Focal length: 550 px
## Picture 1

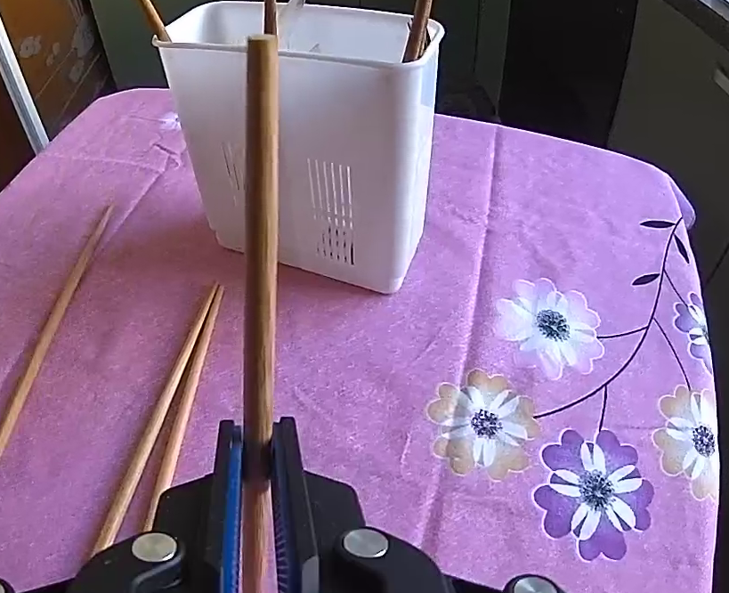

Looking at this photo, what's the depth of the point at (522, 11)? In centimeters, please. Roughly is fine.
131 centimeters.

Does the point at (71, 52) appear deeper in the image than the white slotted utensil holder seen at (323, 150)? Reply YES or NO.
YES.

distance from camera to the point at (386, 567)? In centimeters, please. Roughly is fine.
7 centimeters.

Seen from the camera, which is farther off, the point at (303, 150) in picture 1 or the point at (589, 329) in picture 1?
The point at (589, 329) in picture 1.

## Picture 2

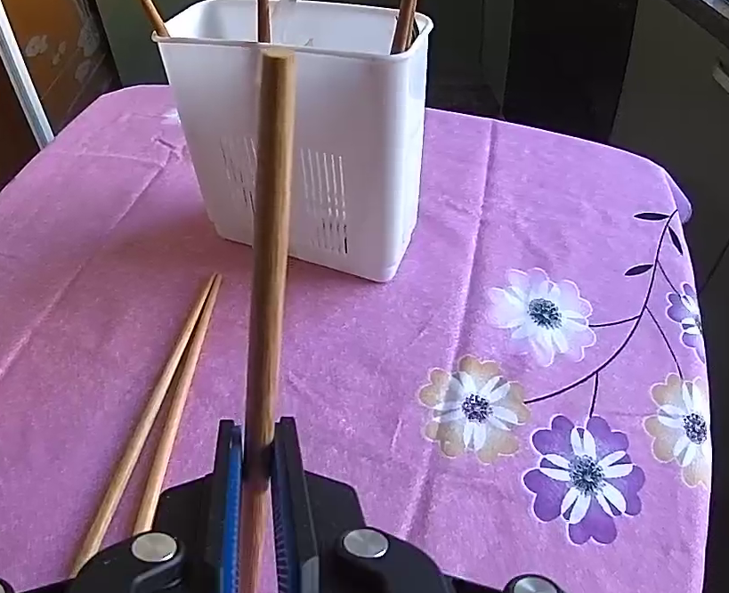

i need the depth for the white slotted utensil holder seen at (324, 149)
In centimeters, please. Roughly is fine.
28 centimeters.

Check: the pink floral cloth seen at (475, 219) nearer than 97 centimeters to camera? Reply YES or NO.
YES.

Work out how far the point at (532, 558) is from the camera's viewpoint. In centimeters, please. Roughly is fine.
24 centimeters.

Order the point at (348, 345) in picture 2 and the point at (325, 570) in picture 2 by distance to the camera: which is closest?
The point at (325, 570) in picture 2.

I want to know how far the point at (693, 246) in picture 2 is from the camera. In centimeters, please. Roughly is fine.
77 centimeters.

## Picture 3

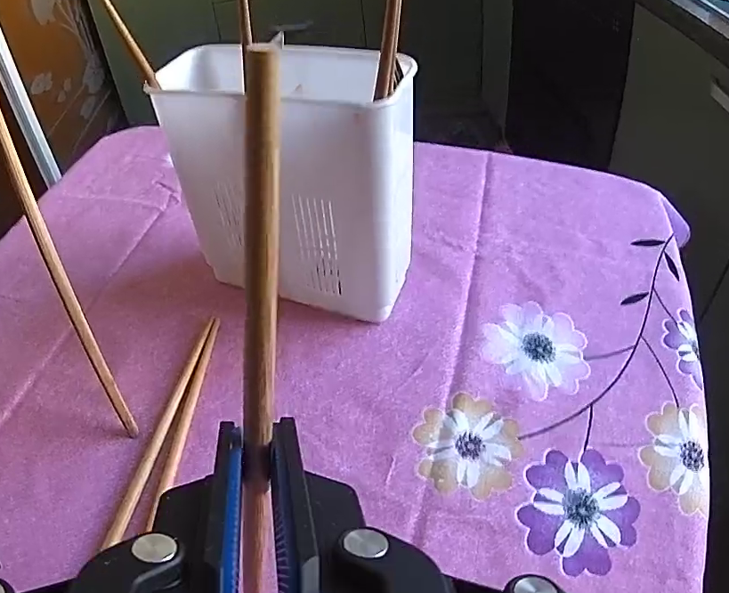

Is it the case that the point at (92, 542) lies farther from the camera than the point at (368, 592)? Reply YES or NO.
YES.

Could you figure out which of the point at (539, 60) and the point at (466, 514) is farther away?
The point at (539, 60).

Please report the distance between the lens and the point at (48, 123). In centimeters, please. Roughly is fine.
126 centimeters.

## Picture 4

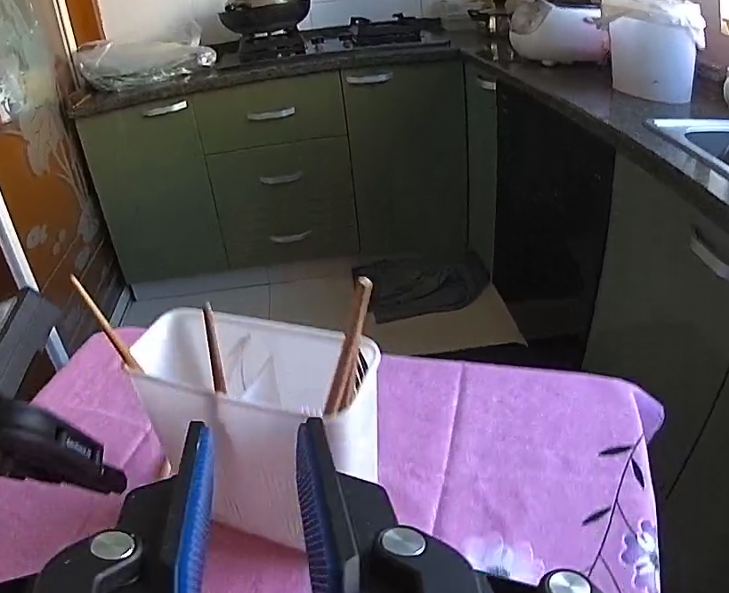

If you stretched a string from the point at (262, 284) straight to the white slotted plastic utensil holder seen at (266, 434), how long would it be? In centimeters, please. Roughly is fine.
177 centimeters.

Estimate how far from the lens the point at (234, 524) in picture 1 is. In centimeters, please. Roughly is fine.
9 centimeters.

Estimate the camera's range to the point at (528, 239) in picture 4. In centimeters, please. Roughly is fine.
141 centimeters.

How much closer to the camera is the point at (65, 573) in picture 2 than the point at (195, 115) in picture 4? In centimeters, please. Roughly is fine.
138 centimeters.

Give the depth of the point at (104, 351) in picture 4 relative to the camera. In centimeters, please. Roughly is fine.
57 centimeters.

